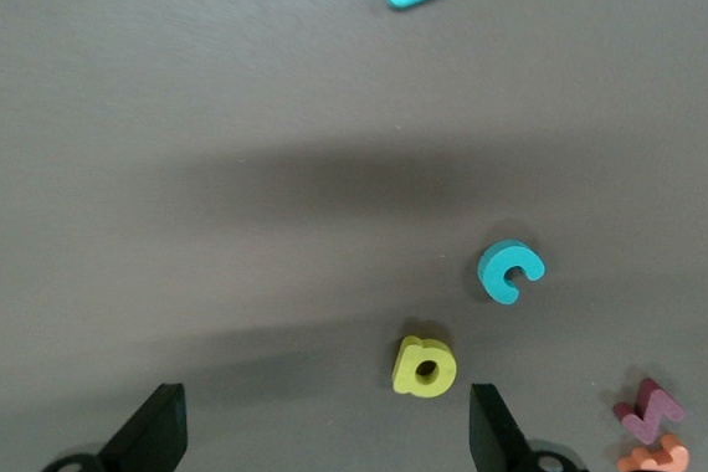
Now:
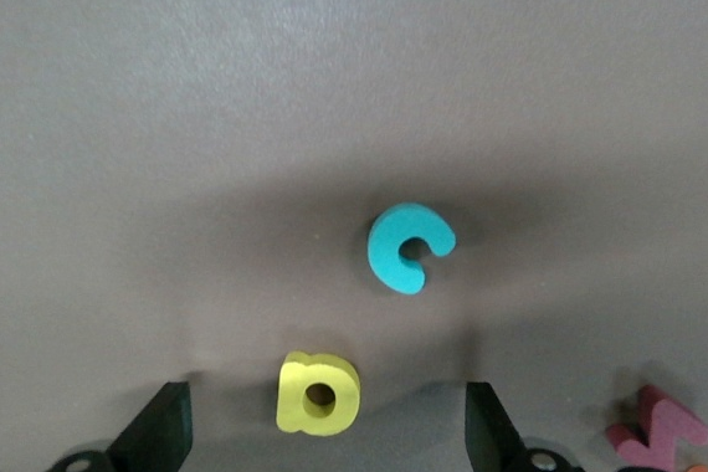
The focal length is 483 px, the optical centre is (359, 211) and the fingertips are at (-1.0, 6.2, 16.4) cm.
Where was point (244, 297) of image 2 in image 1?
[381, 294]
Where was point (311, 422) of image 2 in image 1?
[418, 387]
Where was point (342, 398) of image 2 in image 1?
[444, 372]
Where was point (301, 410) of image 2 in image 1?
[412, 378]
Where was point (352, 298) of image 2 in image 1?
[461, 302]
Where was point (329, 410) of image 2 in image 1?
[432, 379]
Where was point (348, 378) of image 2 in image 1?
[451, 359]
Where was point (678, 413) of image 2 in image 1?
[666, 398]
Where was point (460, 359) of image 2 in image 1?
[529, 351]
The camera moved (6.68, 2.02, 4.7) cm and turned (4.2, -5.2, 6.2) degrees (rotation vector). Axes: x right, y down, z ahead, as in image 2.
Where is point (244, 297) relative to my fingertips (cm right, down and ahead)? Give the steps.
Match in image 1: (381, 294)
Lens distortion: small
With the camera's turn undone = (381, 294) rotated by (-4.2, 5.2, -6.2) degrees = (437, 327)
Parallax in x = 437 - 244 = 193 px
Pixels from centre = 437 - 359 = 78 px
Depth = (focal length * move right - pixels from centre * move ahead) / parallax = (483 * 6.68 - 78 * 4.7) / 193 = (3226.44 - 366.6) / 193 = 2859.84 / 193 = 14.8 cm
Right of the camera = (x - centre x) * depth / focal length = (244 - 359) * 14.8 / 483 = -3.5 cm
Down from the camera = (y - centre y) * depth / focal length = (297 - 211) * 14.8 / 483 = 2.6 cm
From the fingertips = (right, down, depth) - fingertips = (-3.5, 2.6, 14.8) - (-1.0, 6.2, 16.4) = (-2.5, -3.6, -1.6) cm
If I closed now, would that point be between the fingertips? no
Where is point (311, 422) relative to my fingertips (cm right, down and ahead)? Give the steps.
Match in image 1: (418, 387)
Lens distortion: small
With the camera's turn undone = (418, 387) rotated by (-4.2, 5.2, -6.2) degrees = (487, 421)
Parallax in x = 487 - 311 = 176 px
Pixels from centre = 487 - 359 = 128 px
Depth = (focal length * move right - pixels from centre * move ahead) / parallax = (483 * 6.68 - 128 * 4.7) / 176 = (3226.44 - 601.6) / 176 = 2624.84 / 176 = 14.9 cm
Right of the camera = (x - centre x) * depth / focal length = (311 - 359) * 14.9 / 483 = -1.5 cm
Down from the camera = (y - centre y) * depth / focal length = (422 - 211) * 14.9 / 483 = 6.5 cm
From the fingertips = (right, down, depth) - fingertips = (-1.5, 6.5, 14.9) - (-1.0, 6.2, 16.4) = (-0.5, 0.3, -1.5) cm
If I closed now, would that point be between the fingertips? yes
